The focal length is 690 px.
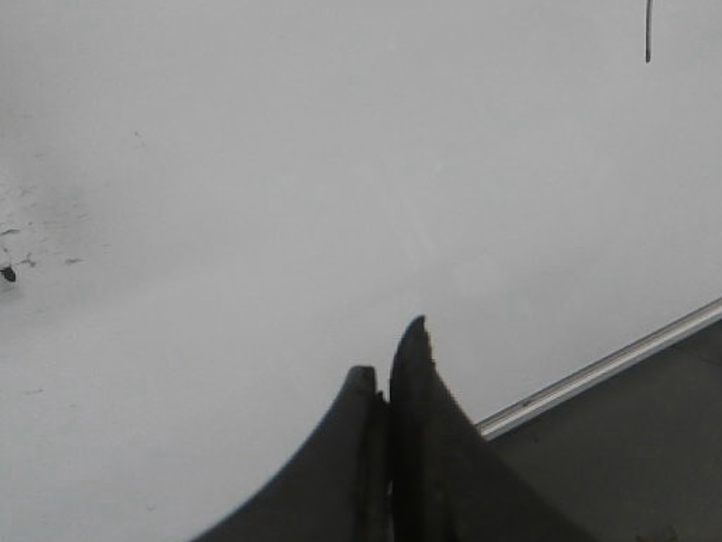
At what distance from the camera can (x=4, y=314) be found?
1.158 feet

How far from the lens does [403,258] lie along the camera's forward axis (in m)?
0.42

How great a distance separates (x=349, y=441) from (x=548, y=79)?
1.178 feet

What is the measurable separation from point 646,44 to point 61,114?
0.34 metres

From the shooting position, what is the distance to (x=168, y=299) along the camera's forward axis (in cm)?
37.7

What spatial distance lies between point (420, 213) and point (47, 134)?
200 mm

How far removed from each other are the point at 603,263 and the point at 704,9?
0.17 m

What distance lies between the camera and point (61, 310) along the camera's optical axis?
0.36 meters

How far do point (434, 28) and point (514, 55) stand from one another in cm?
5.4

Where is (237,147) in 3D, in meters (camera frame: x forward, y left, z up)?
(0.362, 0.064, 0.064)

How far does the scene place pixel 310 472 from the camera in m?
0.09

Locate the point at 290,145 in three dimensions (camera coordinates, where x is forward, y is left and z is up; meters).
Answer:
(0.371, 0.038, 0.067)

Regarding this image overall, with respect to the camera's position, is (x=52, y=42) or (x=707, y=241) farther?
(x=707, y=241)

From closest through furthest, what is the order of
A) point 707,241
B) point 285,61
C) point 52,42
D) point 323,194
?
1. point 52,42
2. point 285,61
3. point 323,194
4. point 707,241

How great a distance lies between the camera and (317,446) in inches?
3.78

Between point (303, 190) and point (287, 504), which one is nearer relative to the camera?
point (287, 504)

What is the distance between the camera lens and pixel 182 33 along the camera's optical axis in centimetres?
33.5

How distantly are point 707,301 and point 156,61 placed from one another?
1.357ft

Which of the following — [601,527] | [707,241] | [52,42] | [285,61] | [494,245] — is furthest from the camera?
[601,527]

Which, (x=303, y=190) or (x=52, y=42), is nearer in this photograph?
(x=52, y=42)

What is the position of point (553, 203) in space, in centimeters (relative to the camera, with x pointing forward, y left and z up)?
(43.8, -12.4, 4.3)

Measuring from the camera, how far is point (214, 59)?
0.34 meters

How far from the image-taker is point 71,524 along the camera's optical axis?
0.40 meters
